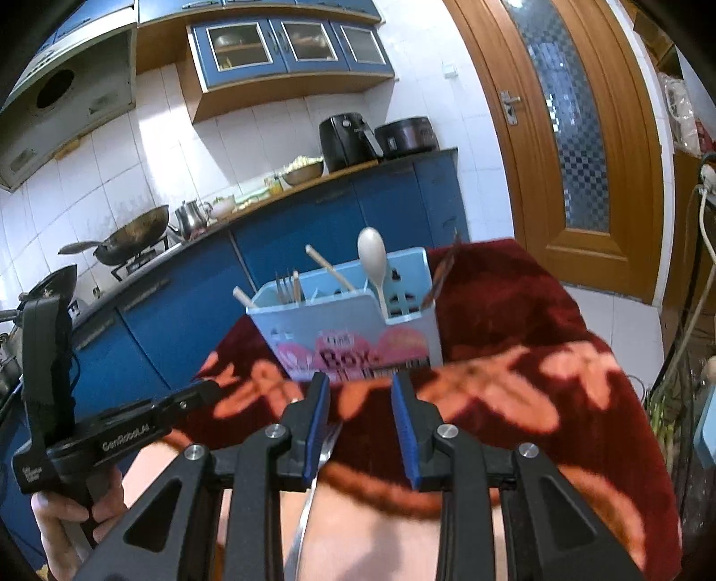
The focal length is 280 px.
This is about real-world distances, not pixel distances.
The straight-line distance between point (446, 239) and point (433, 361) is 1.22m.
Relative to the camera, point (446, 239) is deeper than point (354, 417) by 1.11m.
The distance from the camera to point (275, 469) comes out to 0.07m.
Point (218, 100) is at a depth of 0.76m.
